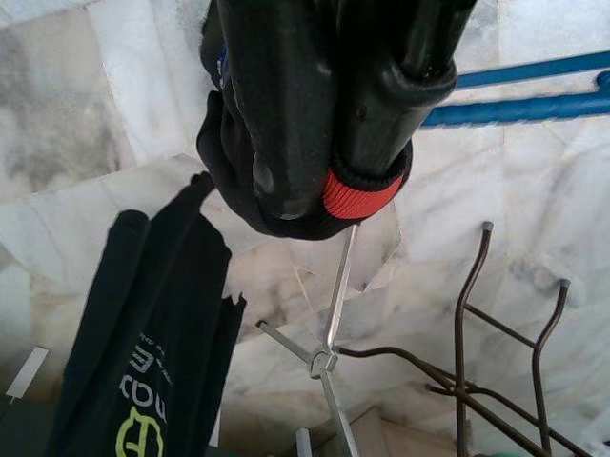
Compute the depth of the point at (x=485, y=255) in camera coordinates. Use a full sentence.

The image puts the point at (x=485, y=255) at a depth of 96.0 cm.

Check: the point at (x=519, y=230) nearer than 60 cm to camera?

No.

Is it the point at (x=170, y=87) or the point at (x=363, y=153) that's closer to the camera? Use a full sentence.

Of the point at (x=363, y=153) and the point at (x=170, y=87), the one nearer the lens is the point at (x=363, y=153).

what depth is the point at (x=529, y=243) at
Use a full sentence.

The camera is separated from the point at (x=529, y=243) by 105.5 cm.

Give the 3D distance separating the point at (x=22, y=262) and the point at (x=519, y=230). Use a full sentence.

The real-world distance between the point at (x=22, y=262) and the point at (x=519, y=230) is approximately 127.4 cm.

